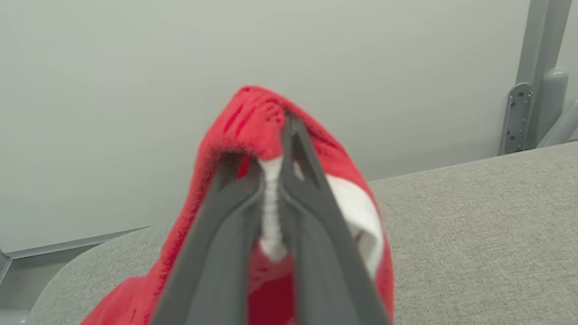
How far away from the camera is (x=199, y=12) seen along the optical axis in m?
0.51

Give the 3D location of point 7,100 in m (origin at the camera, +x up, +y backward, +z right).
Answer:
(0.088, -0.551, -0.407)

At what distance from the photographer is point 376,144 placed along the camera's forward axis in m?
0.70

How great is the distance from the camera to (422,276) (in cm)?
30.4

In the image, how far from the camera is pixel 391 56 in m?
0.59

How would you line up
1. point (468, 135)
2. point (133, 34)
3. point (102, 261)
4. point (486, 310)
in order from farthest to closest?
point (468, 135)
point (133, 34)
point (102, 261)
point (486, 310)

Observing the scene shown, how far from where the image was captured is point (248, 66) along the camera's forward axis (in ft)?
1.87

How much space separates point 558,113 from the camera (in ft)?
2.31

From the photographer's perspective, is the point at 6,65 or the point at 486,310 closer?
the point at 486,310

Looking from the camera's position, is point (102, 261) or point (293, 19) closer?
point (102, 261)

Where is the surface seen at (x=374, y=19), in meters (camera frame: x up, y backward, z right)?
(0.196, -0.549, 0.117)

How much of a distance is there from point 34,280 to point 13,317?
0.366 ft

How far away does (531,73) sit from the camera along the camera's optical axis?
2.118 ft

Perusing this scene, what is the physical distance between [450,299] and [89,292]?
0.28 meters

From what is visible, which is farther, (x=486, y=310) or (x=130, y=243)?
(x=130, y=243)

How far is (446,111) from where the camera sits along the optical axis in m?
0.67

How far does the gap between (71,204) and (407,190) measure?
58.3 cm

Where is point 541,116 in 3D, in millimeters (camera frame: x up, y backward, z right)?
(79, -703, 419)

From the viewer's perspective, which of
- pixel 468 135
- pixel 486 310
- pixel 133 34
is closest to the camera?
pixel 486 310

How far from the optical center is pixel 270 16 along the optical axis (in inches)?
20.67

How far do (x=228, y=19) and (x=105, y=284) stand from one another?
13.63 inches

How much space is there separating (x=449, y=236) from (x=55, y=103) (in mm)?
536

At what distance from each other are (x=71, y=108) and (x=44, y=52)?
3.70 inches
